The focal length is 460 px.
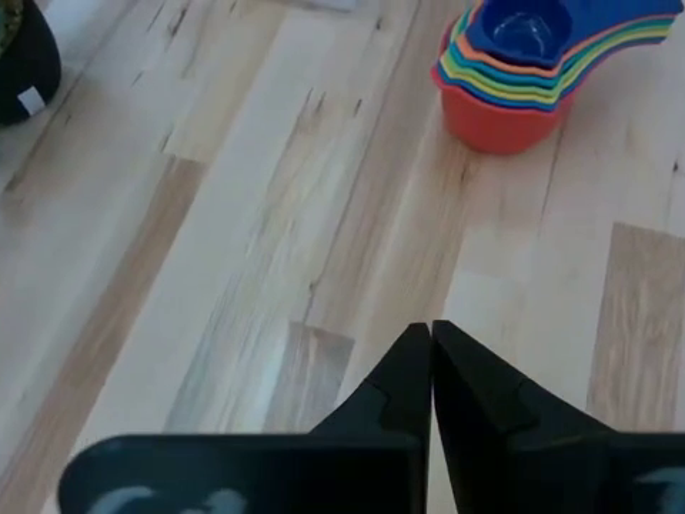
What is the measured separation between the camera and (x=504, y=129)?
26.9 centimetres

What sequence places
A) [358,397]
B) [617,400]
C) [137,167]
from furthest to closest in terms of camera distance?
[137,167], [617,400], [358,397]

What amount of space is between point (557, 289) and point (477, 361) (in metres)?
0.210

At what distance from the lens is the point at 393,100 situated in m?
0.325

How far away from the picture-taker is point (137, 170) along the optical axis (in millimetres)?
329

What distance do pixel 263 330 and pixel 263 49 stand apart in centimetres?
21.5

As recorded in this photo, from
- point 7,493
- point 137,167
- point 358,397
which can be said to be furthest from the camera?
point 137,167

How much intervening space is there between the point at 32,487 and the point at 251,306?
0.488 ft

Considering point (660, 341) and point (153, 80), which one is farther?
point (153, 80)

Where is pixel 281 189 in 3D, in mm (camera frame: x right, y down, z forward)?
(-39, -44, 309)

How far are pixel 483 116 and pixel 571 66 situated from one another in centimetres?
5.3

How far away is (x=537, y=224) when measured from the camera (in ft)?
0.913

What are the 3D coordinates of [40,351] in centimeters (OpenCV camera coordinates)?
(-17.8, 5.7, 29.0)

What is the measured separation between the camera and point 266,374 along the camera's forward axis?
26.7 centimetres

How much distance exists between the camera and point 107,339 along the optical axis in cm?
28.7

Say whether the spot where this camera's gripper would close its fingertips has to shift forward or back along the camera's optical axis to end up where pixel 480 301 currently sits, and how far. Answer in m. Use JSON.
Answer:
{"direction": "forward", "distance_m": 0.158}

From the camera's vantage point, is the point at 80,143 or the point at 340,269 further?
the point at 80,143

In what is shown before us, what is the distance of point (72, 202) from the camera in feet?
1.068

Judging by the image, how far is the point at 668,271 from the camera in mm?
257

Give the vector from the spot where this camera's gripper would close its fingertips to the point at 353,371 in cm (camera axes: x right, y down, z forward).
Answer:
(-1.4, 4.5, 15.3)

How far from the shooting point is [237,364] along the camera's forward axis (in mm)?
271

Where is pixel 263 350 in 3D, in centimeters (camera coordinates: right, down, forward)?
(-4.5, 5.4, 27.2)

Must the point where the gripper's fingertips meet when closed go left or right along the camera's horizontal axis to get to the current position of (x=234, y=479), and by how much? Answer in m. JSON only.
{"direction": "left", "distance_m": 0.029}

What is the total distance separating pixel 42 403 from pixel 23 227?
11.8 cm

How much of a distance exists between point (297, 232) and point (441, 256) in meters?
0.092

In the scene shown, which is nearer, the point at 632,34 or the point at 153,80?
the point at 632,34

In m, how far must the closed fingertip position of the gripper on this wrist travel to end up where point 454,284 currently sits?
0.170
